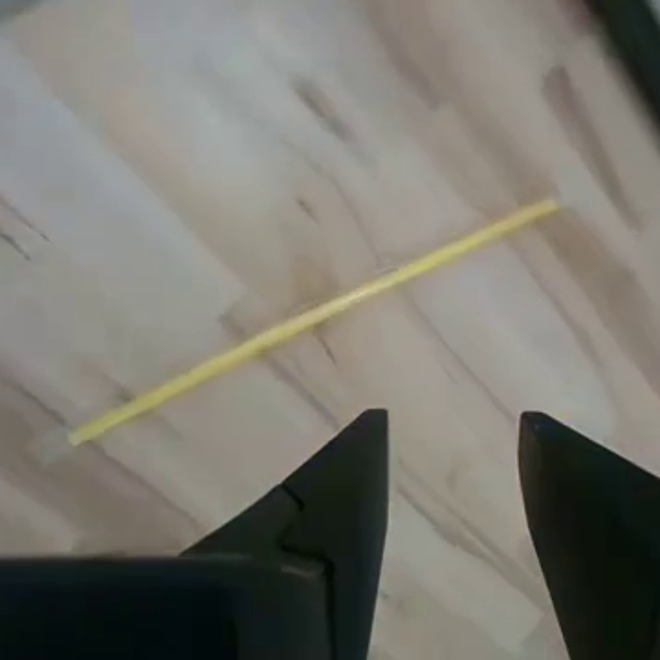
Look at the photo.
Q1. depth of the stick
In inches, please.
A1. Approximately 11.3 inches

Q2. Is the stick positioned to the left or right of the gripper in this frame?
A2. Left

